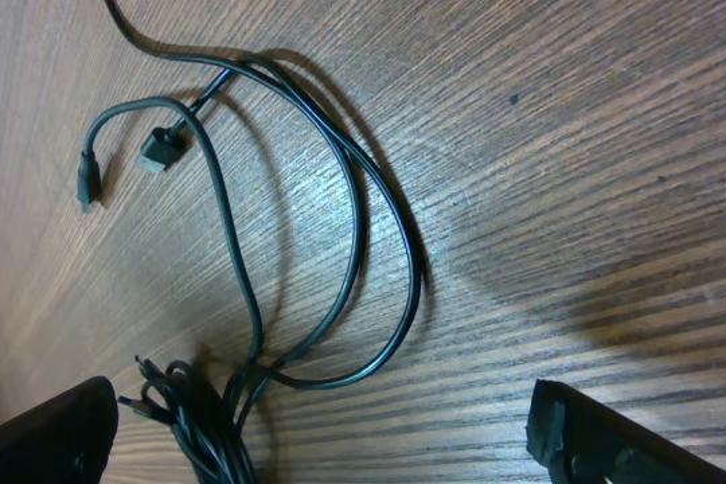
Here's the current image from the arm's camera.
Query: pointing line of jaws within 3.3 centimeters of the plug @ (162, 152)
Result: No.
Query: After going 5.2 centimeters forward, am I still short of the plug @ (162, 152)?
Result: Yes.
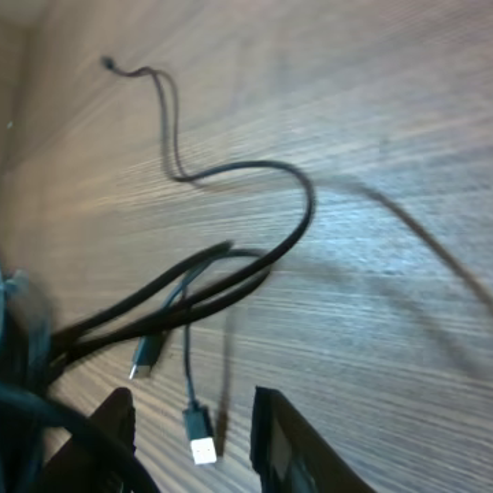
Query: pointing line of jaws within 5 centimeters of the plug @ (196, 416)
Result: No.
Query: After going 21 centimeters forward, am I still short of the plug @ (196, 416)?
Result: No.
